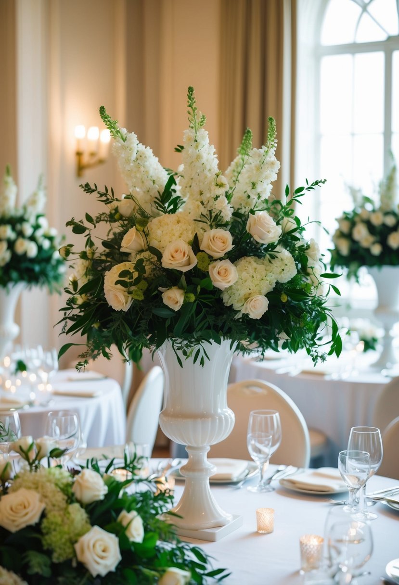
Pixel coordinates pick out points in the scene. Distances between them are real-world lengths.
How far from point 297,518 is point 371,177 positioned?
15.0 feet

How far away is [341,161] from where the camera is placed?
20.1 feet

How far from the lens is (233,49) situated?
5.64 metres

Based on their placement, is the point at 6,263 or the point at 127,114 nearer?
the point at 6,263

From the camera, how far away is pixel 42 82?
5.23m

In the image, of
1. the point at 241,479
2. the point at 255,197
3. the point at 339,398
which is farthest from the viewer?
the point at 339,398

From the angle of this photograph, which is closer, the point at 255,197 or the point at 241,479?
the point at 255,197

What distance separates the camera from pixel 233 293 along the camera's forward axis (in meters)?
1.49

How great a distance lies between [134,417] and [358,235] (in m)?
1.84

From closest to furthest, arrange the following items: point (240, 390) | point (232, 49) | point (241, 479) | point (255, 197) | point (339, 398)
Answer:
point (255, 197), point (241, 479), point (240, 390), point (339, 398), point (232, 49)

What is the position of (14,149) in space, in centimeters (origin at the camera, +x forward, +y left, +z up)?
(498, 140, 108)

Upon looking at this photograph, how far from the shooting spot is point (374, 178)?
5.86 meters

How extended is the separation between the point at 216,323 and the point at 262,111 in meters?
4.41

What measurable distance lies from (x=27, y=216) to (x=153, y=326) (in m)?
2.78

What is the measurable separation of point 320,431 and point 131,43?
3888 millimetres

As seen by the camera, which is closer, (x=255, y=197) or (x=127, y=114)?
(x=255, y=197)

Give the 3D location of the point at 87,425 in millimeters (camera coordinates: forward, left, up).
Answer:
(3420, 581, -688)

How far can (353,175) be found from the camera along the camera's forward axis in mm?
6066

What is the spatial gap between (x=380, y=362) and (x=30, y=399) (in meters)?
2.20

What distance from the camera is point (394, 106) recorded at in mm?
5867

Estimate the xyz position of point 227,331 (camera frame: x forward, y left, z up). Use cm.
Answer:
(156, -7, -9)

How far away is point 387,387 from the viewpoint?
318 cm

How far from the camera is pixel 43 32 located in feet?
17.0
